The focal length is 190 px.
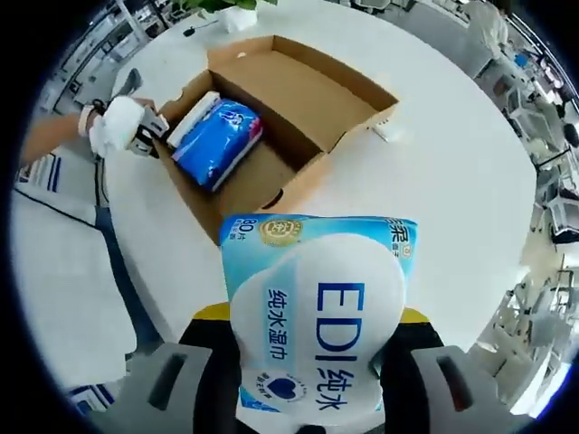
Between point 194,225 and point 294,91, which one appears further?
point 194,225

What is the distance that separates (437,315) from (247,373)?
1.084 feet

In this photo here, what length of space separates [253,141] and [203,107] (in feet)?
0.376

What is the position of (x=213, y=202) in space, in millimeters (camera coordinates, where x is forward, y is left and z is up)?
(278, 141, 30)

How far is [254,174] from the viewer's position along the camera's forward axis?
0.941 feet

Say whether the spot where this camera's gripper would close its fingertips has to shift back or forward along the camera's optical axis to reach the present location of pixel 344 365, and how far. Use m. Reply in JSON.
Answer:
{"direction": "back", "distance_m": 0.063}

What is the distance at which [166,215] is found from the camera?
0.290 meters

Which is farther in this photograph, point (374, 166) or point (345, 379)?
point (374, 166)

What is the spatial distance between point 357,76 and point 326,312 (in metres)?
0.317

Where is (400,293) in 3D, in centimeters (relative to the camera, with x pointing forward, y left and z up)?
(6.7, -4.0, -3.0)

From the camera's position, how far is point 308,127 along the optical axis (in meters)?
0.207

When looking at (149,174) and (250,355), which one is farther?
(149,174)

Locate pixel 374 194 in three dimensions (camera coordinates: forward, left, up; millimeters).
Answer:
(280, -112, 41)

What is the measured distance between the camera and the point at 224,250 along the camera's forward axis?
8.2 cm

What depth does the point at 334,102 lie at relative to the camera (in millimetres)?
234

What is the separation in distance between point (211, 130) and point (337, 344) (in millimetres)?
294

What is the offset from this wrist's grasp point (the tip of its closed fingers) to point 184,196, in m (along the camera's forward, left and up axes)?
(0.074, 0.158, 0.086)

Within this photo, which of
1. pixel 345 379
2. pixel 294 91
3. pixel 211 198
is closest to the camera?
pixel 345 379

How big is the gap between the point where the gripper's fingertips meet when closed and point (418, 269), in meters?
0.220

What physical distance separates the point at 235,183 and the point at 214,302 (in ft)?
0.643

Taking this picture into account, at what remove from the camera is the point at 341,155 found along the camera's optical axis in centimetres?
29.2

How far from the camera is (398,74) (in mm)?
323

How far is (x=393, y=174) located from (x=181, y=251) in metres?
0.383

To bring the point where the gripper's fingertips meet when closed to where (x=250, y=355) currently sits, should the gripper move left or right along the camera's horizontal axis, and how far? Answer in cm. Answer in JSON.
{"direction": "left", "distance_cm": 3.5}

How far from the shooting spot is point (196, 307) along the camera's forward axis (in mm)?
263

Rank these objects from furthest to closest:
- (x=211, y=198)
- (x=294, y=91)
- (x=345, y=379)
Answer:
(x=211, y=198), (x=294, y=91), (x=345, y=379)

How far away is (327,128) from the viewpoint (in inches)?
8.34
